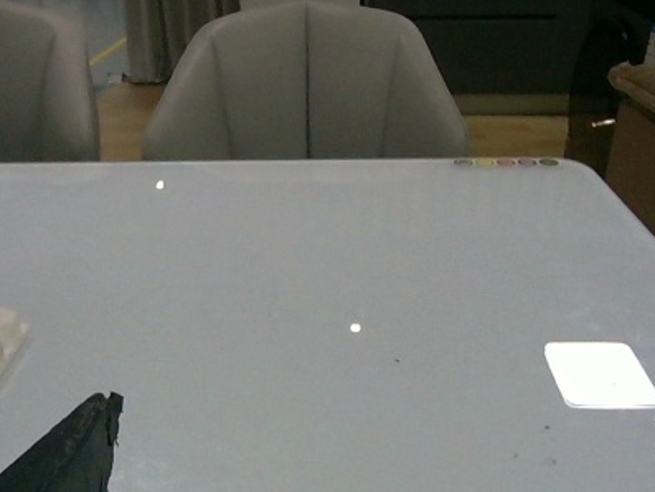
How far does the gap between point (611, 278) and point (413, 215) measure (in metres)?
0.219

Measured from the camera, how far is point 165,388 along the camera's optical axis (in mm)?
494

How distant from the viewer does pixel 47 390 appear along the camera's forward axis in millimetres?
489

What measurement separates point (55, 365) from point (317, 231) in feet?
1.010

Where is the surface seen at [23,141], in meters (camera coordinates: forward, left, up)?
(1.040, 0.489, 0.169)

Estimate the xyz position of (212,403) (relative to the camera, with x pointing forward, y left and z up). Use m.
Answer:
(0.481, 0.085, -0.116)

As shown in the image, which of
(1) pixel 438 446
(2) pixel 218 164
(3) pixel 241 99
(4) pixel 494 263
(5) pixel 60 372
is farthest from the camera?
(3) pixel 241 99

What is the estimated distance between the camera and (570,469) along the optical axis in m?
0.430

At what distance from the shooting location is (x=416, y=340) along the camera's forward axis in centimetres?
54.9

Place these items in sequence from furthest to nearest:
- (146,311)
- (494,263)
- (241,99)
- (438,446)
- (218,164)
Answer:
(241,99) > (218,164) > (494,263) > (146,311) > (438,446)

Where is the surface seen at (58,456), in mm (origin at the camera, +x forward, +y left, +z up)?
(82, 34, -27)

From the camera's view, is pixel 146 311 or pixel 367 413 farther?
pixel 146 311

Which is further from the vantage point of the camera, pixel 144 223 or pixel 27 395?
pixel 144 223

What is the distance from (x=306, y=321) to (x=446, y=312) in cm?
12.4

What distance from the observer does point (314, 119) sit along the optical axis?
1.023 m

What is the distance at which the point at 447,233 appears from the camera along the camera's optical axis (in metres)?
0.712

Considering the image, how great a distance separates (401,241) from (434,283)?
0.278 feet

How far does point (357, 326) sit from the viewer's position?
1.860ft

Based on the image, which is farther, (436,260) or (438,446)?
(436,260)

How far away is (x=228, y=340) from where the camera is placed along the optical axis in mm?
547

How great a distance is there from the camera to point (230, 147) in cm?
101.4

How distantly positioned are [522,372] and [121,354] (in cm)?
32.0

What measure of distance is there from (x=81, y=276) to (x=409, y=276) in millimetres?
319
